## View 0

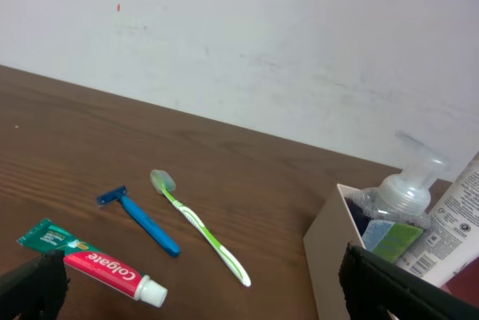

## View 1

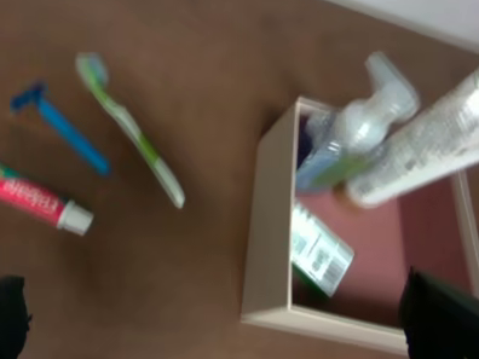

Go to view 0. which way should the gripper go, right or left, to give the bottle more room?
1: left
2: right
1
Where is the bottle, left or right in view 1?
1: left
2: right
2
